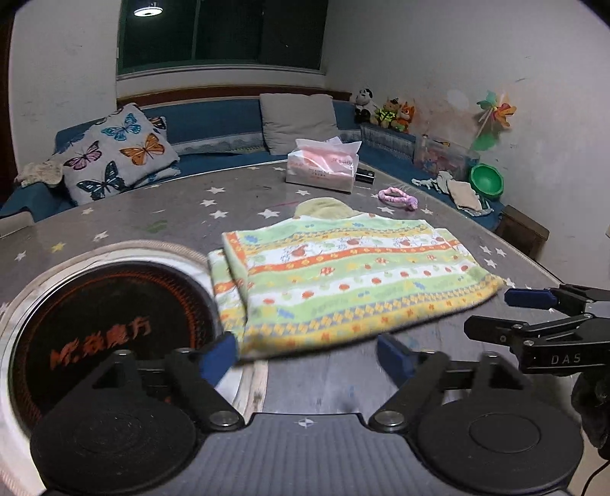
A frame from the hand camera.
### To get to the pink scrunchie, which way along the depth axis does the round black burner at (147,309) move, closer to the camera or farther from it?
farther

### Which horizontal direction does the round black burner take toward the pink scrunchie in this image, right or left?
right

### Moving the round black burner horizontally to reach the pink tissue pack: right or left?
right

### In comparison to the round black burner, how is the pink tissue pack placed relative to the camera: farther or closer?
farther

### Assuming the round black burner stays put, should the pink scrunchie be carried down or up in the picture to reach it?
down

